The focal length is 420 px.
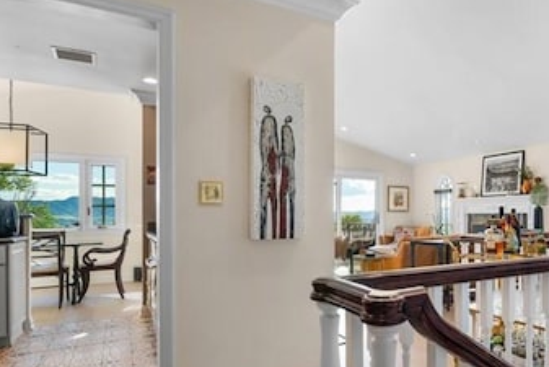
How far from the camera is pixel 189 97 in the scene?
2.33 m

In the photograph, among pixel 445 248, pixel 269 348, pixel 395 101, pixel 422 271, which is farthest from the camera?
pixel 395 101

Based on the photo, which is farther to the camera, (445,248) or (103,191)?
(103,191)

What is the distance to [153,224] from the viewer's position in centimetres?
471

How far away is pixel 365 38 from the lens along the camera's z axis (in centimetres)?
506

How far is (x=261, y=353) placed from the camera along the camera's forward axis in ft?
7.77

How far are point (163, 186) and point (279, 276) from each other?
0.78m

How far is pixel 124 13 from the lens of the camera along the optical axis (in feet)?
7.61

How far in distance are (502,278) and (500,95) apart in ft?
16.3

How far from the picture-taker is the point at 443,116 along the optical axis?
661 cm

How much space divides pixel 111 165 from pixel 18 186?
4.00 ft

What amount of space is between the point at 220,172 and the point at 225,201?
0.16 meters

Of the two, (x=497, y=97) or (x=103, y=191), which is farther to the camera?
(x=103, y=191)

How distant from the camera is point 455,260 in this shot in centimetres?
284

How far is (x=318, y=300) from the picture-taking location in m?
1.01

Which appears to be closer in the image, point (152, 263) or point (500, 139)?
point (152, 263)

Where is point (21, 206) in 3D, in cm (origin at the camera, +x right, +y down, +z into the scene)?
(-350, 37, 715)

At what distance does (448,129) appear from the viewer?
7055 millimetres

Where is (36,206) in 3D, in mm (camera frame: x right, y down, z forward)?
(-3392, 383, 7320)

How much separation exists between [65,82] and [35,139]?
11.3 feet

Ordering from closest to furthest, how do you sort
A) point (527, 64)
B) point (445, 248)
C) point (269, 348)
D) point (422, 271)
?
point (422, 271), point (269, 348), point (445, 248), point (527, 64)

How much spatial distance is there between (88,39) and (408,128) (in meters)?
5.67

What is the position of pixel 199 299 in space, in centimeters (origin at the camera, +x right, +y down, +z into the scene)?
(-35, 60, 229)
